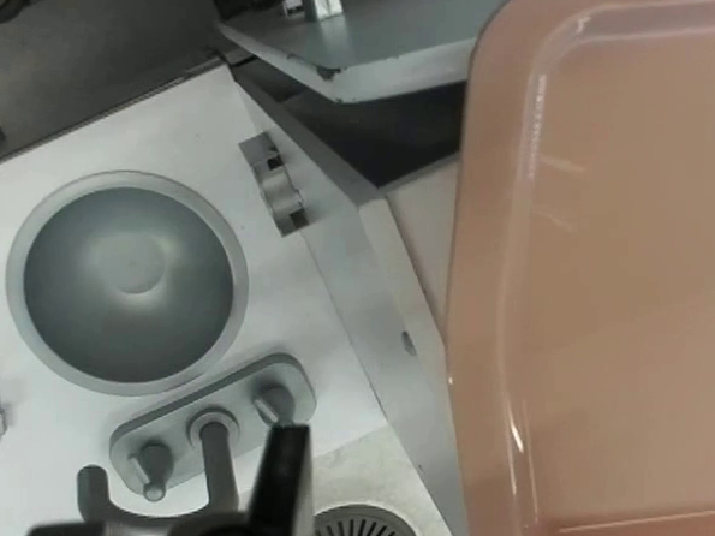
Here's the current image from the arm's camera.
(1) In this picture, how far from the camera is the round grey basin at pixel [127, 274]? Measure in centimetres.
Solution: 63.6
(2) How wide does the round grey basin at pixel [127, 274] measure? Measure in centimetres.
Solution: 15.9
